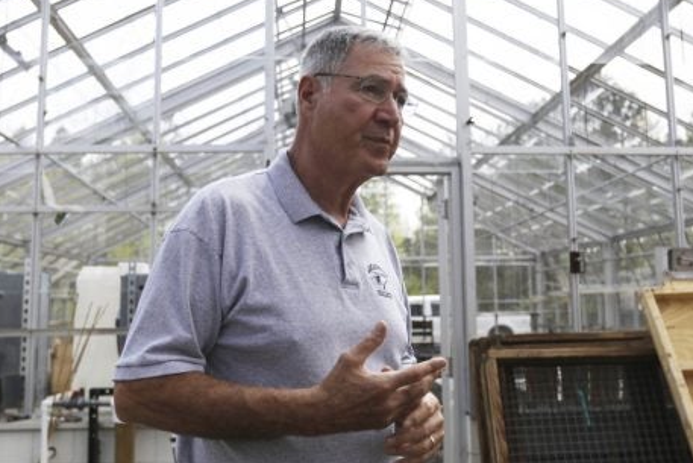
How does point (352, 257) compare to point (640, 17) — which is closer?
point (352, 257)

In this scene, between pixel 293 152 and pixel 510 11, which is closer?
pixel 293 152

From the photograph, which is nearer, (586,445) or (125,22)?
(586,445)

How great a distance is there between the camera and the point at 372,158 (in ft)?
4.10

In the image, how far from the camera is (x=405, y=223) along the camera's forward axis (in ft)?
25.9

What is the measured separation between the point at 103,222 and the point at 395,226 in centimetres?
376

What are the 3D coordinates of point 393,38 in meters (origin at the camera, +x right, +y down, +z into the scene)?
(0.09, -0.36, 1.33)

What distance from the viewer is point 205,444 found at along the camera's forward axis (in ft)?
3.65

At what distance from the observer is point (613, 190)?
16.9ft

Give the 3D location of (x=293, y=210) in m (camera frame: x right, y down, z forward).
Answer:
(-0.09, -0.04, 1.20)

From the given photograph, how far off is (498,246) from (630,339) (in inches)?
65.3

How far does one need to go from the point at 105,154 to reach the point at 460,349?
2.68 m

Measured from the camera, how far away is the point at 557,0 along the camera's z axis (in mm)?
5251

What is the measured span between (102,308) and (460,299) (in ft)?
7.57

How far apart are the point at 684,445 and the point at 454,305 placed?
1871mm

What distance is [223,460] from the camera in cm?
108

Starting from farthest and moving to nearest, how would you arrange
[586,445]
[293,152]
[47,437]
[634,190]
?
1. [634,190]
2. [47,437]
3. [586,445]
4. [293,152]

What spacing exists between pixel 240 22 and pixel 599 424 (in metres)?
4.36

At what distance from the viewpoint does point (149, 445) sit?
4.42 m

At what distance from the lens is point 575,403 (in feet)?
11.1

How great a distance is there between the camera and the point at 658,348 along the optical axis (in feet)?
9.56

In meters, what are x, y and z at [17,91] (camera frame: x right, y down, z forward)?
(-2.32, -0.99, 5.09)

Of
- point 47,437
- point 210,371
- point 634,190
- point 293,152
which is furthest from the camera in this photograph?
point 634,190
